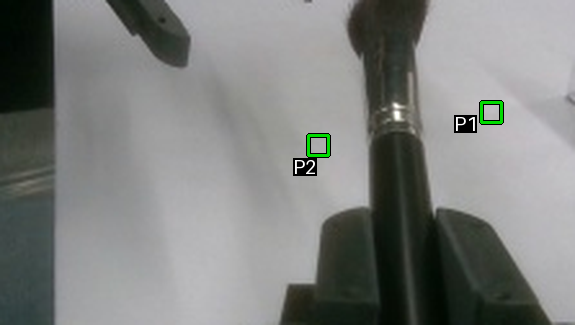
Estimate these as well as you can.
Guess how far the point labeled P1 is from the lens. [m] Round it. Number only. 0.34
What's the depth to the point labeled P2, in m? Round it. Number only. 0.32
